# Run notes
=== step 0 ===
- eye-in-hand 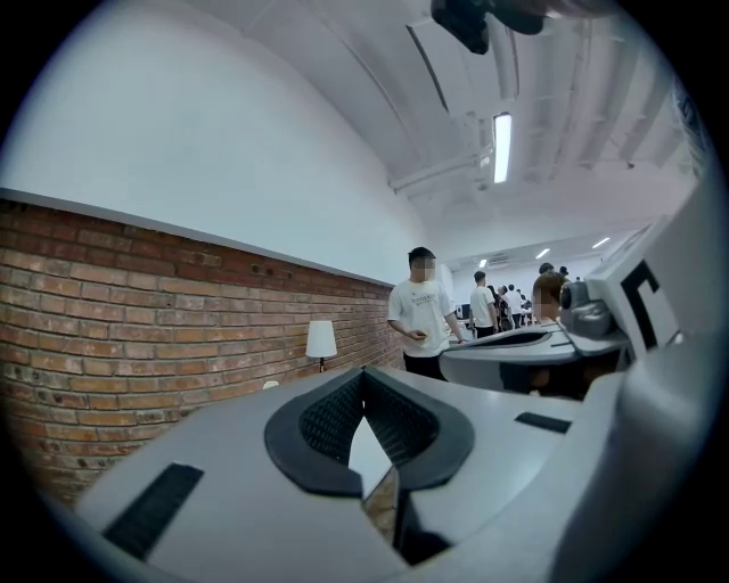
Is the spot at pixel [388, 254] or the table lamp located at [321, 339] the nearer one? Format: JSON {"result": "table lamp located at [321, 339]"}
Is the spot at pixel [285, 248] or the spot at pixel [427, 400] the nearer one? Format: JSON {"result": "spot at pixel [427, 400]"}
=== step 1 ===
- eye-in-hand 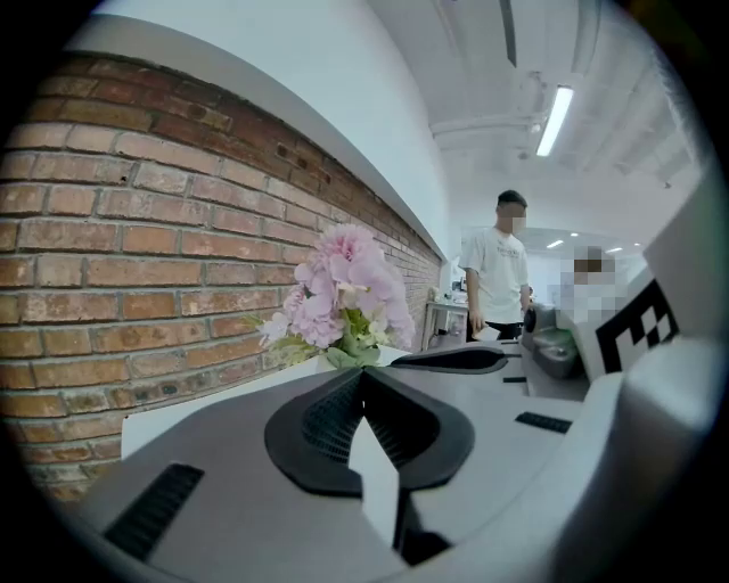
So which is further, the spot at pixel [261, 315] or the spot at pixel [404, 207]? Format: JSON {"result": "spot at pixel [404, 207]"}
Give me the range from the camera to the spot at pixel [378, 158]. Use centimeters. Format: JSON {"result_cm": 54.6}
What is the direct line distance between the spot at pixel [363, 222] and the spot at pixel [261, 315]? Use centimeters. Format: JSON {"result_cm": 57.7}
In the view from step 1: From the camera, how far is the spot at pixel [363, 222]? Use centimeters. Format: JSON {"result_cm": 75.2}
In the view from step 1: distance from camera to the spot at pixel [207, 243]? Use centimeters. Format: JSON {"result_cm": 27.4}
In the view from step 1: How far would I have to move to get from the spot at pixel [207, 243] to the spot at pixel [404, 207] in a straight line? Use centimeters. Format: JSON {"result_cm": 87.9}
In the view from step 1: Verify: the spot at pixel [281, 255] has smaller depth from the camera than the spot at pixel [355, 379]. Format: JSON {"result": false}
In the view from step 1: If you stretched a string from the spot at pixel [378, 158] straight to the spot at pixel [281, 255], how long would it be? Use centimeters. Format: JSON {"result_cm": 49.2}
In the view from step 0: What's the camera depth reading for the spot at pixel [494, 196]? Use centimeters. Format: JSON {"result_cm": 268.6}
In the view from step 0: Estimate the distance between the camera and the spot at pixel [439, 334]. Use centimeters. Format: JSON {"result_cm": 116.7}
